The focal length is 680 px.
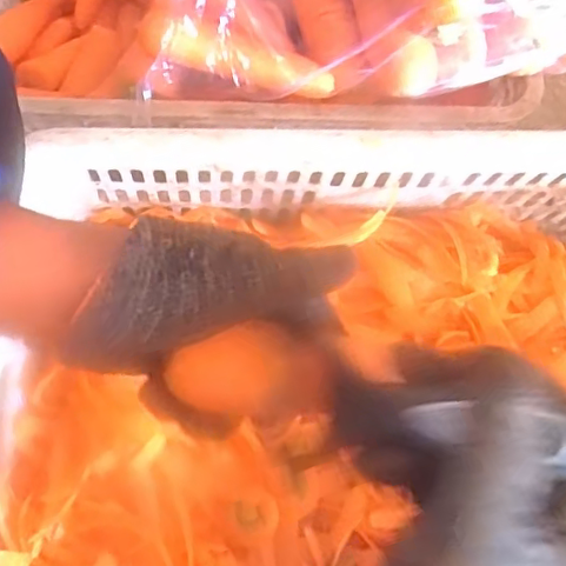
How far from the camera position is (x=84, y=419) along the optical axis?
526 mm

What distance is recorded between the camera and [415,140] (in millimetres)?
507

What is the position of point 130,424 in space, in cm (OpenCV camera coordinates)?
(-11.4, 10.2, 51.8)

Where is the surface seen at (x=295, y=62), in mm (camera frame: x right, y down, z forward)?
(11, -177, 532)

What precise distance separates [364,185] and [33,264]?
12.99 inches

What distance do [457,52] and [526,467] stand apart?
0.342 m

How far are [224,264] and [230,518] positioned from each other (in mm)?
293

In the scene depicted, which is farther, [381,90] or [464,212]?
[464,212]

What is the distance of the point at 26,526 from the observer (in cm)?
48.4

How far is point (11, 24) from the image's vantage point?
0.636 metres

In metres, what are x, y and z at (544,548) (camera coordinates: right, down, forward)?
(0.081, 0.082, 0.238)

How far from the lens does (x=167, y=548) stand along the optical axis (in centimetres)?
50.5

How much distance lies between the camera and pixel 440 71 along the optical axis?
507mm

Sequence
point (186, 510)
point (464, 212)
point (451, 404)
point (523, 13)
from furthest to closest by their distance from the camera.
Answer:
point (464, 212)
point (186, 510)
point (523, 13)
point (451, 404)

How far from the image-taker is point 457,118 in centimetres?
55.9

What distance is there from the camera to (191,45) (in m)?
0.523

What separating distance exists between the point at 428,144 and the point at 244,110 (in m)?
0.148

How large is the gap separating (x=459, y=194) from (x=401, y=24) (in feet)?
0.583

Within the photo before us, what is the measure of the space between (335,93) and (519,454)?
36.4 cm

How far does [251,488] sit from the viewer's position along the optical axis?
532mm

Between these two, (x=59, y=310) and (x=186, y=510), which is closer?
(x=59, y=310)

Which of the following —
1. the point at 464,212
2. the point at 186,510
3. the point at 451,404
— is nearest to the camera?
the point at 451,404
